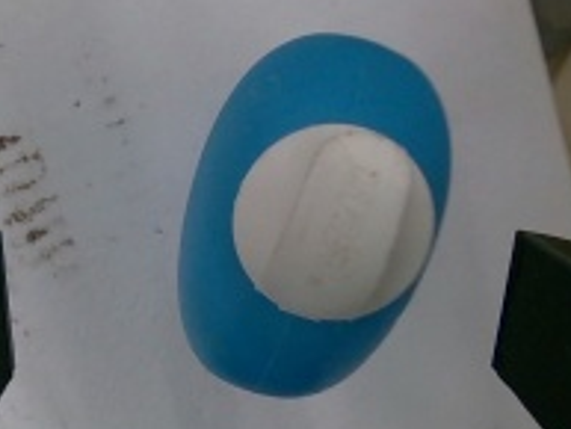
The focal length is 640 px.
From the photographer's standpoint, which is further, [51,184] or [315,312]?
[51,184]

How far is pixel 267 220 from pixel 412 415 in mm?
236

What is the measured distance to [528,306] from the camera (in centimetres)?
10.8

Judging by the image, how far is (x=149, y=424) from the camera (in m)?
0.302

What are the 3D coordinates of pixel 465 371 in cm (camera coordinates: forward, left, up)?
(30.8, -8.3, -7.3)

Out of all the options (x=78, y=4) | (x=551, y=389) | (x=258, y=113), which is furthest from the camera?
(x=78, y=4)

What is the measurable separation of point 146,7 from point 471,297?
0.195 metres

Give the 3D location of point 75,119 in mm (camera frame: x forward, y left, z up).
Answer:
(283, 95, 43)

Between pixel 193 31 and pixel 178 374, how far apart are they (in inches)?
6.22

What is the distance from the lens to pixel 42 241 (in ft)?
0.946

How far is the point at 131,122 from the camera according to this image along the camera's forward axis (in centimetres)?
28.5

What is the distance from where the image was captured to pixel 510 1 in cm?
29.2

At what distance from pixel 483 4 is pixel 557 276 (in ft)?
0.725

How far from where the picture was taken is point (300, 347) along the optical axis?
0.419ft

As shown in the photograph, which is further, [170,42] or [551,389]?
[170,42]

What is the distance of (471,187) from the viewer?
29.9 cm

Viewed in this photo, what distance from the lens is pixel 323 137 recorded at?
0.326 ft

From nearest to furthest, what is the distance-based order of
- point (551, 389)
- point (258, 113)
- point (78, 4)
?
point (551, 389) → point (258, 113) → point (78, 4)

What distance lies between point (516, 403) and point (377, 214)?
25.0cm

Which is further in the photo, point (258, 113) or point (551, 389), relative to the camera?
point (258, 113)

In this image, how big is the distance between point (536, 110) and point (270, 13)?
12.3 cm

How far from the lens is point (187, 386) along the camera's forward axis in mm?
300

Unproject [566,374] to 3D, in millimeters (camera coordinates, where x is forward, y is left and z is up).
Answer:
(95, -39, -23)
